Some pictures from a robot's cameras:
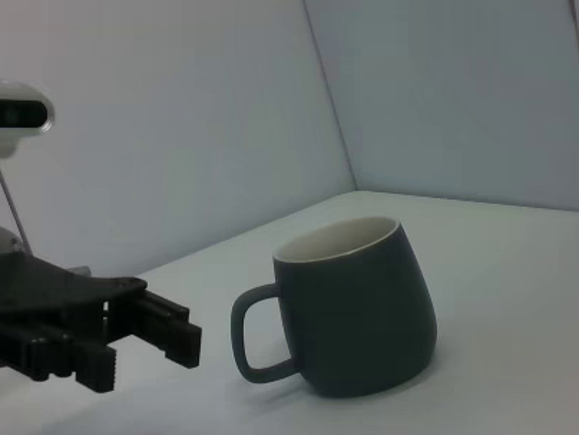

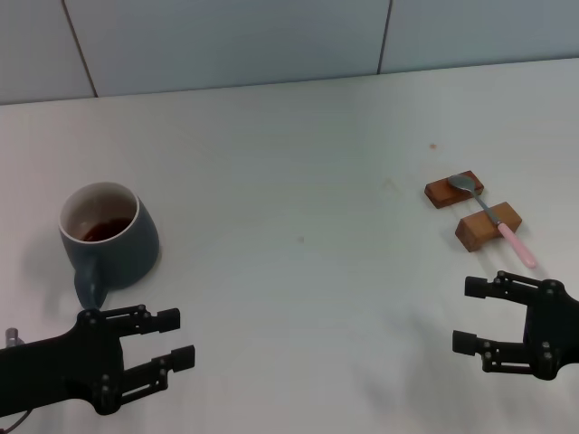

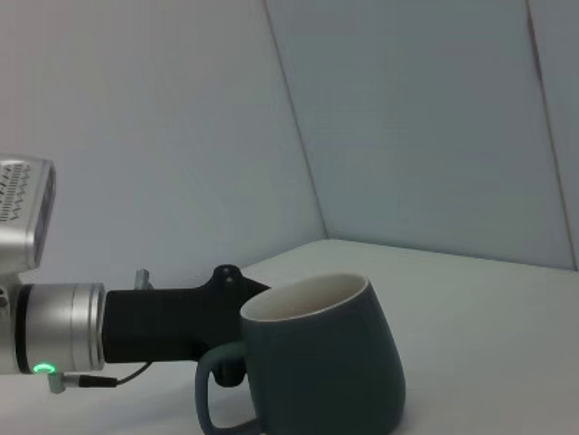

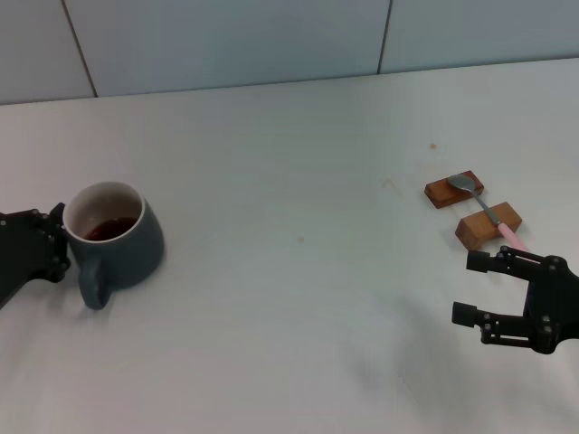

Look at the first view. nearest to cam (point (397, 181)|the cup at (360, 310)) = The cup at (360, 310).
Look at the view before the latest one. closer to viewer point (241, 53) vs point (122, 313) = Point (122, 313).
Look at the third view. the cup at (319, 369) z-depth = 49.4 cm.
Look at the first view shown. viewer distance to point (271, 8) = 98.6 cm.
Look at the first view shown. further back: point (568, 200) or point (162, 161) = Point (162, 161).
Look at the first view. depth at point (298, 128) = 101.5 cm.
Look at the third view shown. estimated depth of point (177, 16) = 95.5 cm.
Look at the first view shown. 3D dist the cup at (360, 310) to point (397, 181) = 47.9 cm.
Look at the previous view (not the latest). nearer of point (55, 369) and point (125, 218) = Point (55, 369).
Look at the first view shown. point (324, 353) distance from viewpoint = 50.8 cm.
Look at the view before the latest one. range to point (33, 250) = 52.1 cm.
